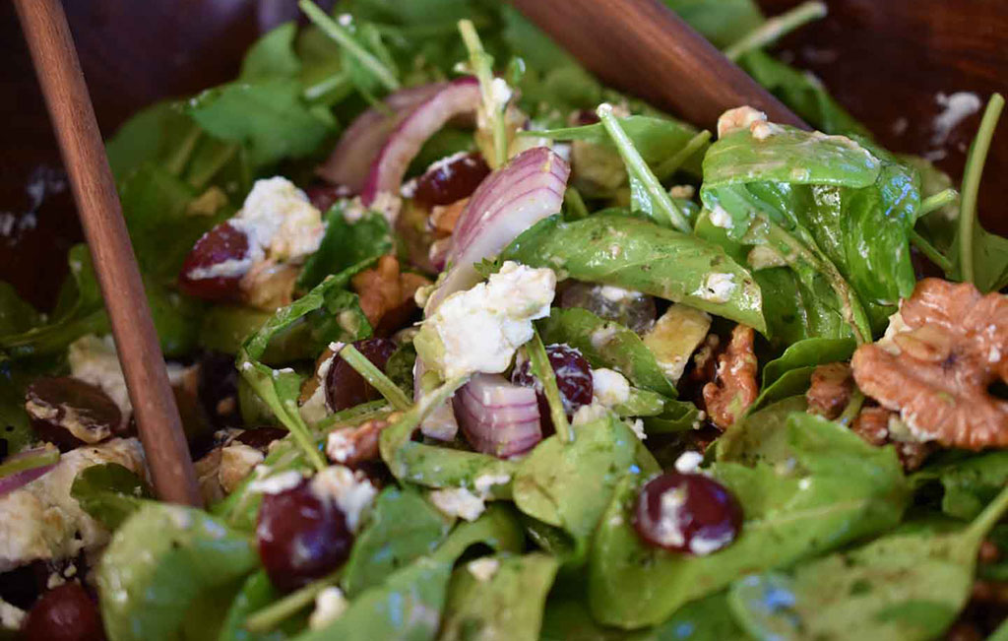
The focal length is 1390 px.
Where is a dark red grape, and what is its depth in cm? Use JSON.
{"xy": [686, 513], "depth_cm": 22.6}
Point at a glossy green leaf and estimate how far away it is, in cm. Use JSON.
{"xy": [640, 263], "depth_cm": 27.2}
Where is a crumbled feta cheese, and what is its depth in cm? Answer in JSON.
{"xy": [487, 322], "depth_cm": 25.3}
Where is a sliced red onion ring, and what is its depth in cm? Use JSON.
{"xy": [503, 214], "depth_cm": 27.5}
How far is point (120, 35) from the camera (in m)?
0.35
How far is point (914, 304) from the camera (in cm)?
25.2
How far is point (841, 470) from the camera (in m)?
0.23
